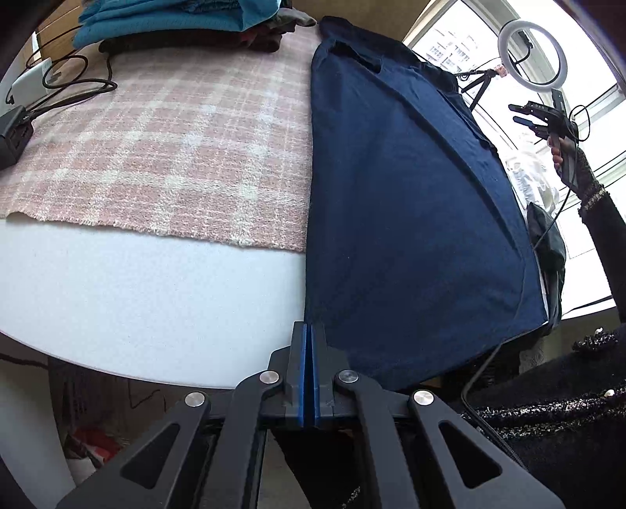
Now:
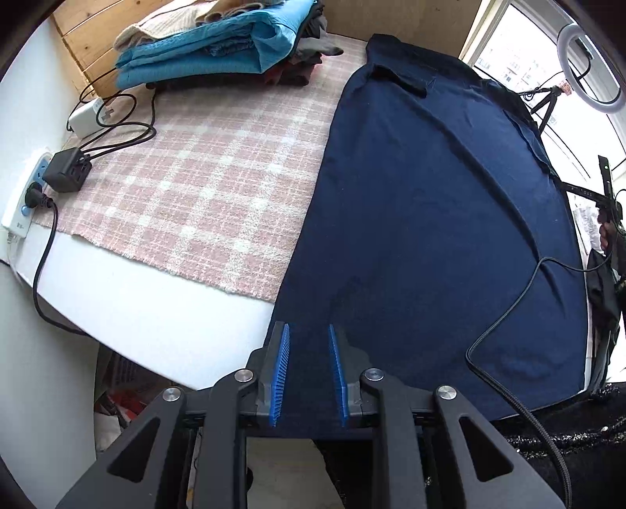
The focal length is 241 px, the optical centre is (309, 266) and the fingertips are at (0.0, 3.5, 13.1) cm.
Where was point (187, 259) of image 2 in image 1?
[179, 213]
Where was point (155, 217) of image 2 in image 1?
[125, 171]
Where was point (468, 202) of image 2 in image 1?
[430, 159]
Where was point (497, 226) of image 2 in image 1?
[455, 180]
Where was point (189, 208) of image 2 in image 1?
[172, 156]
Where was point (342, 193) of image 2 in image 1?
[338, 143]
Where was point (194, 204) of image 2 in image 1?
[178, 152]
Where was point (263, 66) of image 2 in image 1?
[245, 25]
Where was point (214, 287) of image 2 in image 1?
[222, 243]
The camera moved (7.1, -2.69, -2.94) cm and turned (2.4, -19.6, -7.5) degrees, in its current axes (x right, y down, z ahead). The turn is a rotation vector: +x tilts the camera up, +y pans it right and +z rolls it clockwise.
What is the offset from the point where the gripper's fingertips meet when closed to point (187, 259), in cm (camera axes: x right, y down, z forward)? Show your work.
In image 1: (179, 213)
Lens distortion: large, but it mostly cancels out here
Corrected for the turn = (179, 213) rotated by (-2.4, 19.6, 7.5) degrees = (279, 219)
Disparity in x = 279 - 187 = 92 px
Pixels from centre = 279 - 309 = -30 px
Depth = (focal length * move right - pixels from centre * move ahead) / disparity = (241 * 7.1 - (-30) * (-2.94)) / 92 = (1711.1 - 88.2) / 92 = 1622.9 / 92 = 17.6 cm
Right of the camera ~ -9.8 cm
Down from the camera ~ -0.6 cm
Offset = (right, down, depth) - fingertips = (-9.8, -0.6, 17.6) - (0.0, 3.5, 13.1) = (-9.8, -4.1, 4.5) cm
Between the fingers? no
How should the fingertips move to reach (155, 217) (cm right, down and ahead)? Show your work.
In image 1: (125, 171)
Lens distortion: large, but it mostly cancels out here
Corrected for the turn = (125, 171) rotated by (-2.4, 19.6, 7.5) degrees = (243, 182)
Disparity in x = 243 - 155 = 88 px
Pixels from centre = 243 - 309 = -66 px
Depth = (focal length * move right - pixels from centre * move ahead) / disparity = (241 * 7.1 - (-66) * (-2.94)) / 88 = (1711.1 - 194.04) / 88 = 1517.06 / 88 = 17.2 cm
Right of the camera ~ -13.1 cm
Down from the camera ~ -4.2 cm
Offset = (right, down, depth) - fingertips = (-13.1, -4.2, 17.2) - (0.0, 3.5, 13.1) = (-13.1, -7.7, 4.1) cm
Between the fingers? no
